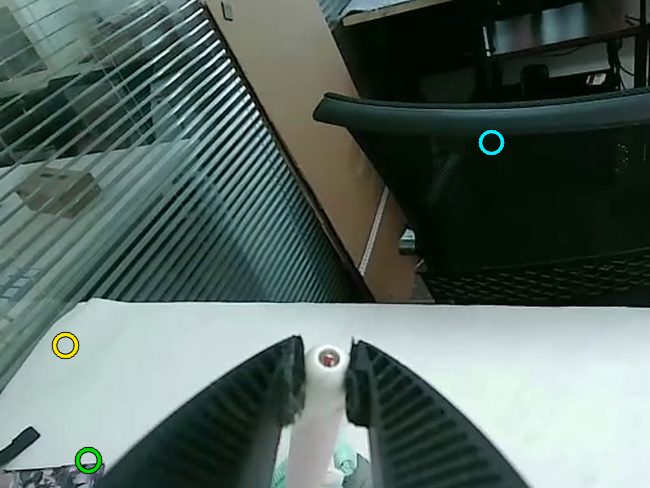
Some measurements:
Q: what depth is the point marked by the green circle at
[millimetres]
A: Around 561 millimetres.
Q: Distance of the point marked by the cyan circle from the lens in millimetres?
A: 531 millimetres from the camera.
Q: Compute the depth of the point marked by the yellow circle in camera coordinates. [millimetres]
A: Its depth is about 724 millimetres.
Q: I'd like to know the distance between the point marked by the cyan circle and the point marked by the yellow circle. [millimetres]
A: Looks like 577 millimetres.
